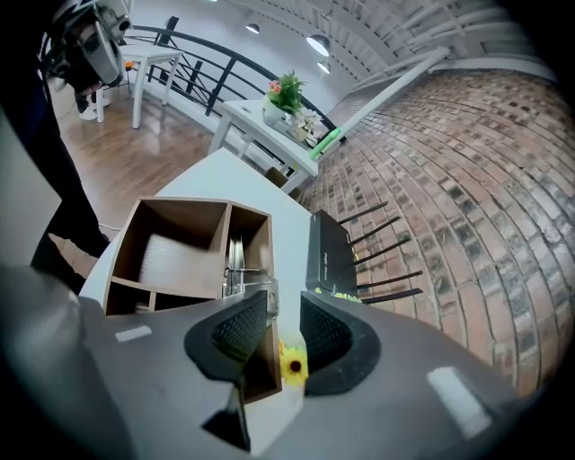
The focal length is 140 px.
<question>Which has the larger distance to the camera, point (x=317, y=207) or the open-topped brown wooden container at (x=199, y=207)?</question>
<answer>point (x=317, y=207)</answer>
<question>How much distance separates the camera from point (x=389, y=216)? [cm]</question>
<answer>46.2 cm</answer>
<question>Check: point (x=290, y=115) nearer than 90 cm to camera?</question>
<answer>yes</answer>
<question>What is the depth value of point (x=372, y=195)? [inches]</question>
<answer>23.5 in</answer>
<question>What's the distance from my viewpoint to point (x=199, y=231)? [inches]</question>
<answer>6.7 in</answer>
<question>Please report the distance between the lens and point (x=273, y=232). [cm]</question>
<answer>31.6 cm</answer>
